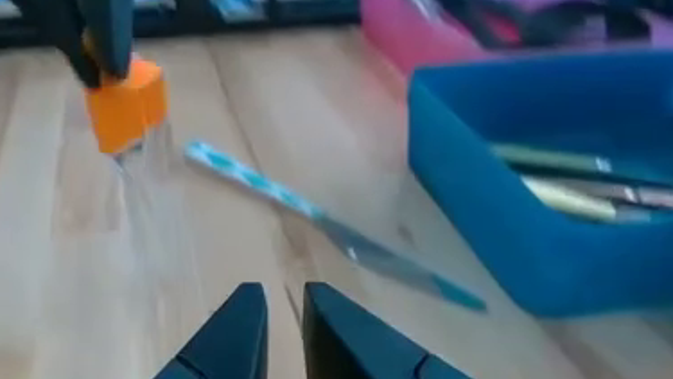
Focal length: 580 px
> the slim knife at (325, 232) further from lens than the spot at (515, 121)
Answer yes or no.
no
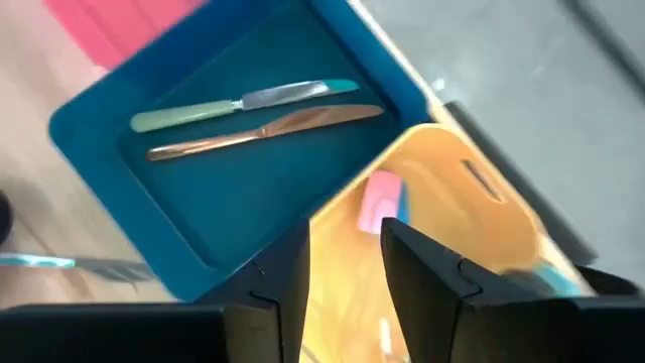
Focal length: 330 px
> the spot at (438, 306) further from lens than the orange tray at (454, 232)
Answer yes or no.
no
